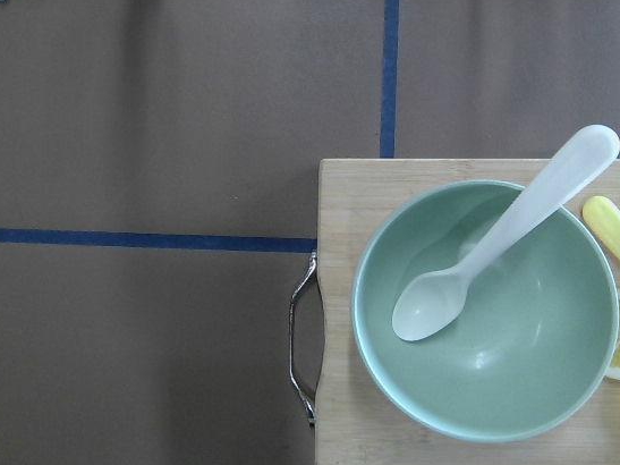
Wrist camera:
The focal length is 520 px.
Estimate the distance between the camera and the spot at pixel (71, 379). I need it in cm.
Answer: Roughly 37.3 cm.
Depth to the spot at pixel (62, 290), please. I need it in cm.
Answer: Roughly 37.6 cm.
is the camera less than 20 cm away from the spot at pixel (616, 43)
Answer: No.
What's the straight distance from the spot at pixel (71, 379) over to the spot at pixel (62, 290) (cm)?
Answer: Roughly 6.3 cm.
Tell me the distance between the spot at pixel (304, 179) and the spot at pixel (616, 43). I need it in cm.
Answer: Roughly 23.7 cm.
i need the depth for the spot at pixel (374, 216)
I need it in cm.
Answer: Roughly 34.9 cm.
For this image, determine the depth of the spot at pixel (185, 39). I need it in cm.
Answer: Roughly 37.7 cm.
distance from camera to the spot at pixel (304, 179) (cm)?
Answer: Roughly 36.9 cm.
